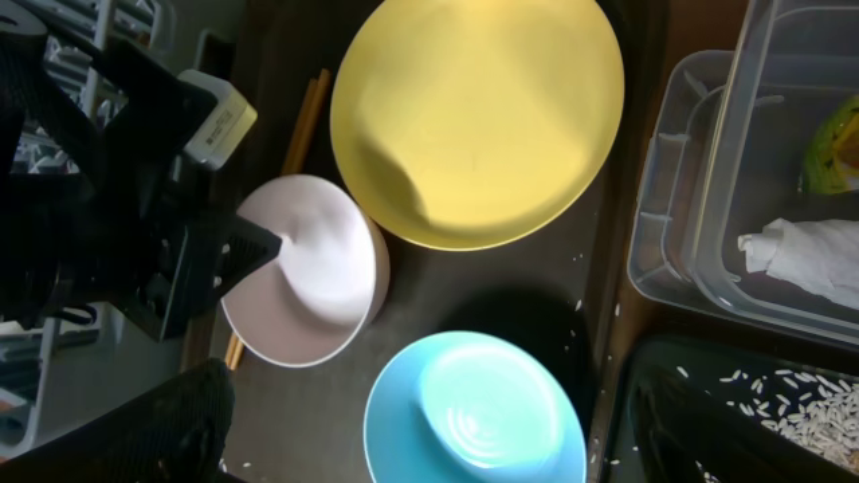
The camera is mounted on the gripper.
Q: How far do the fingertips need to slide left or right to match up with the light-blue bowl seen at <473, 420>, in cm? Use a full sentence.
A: The left/right displacement of the light-blue bowl seen at <473, 420> relative to the tool tip is 2.9 cm to the right.
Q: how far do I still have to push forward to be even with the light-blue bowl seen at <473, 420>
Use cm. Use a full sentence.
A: The fingertips would draw level with the light-blue bowl seen at <473, 420> after a forward move of 12.8 cm.
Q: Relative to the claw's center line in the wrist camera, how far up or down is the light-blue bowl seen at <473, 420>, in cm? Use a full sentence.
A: The gripper-frame vertical offset from the gripper line to the light-blue bowl seen at <473, 420> comes out to 14.4 cm down.
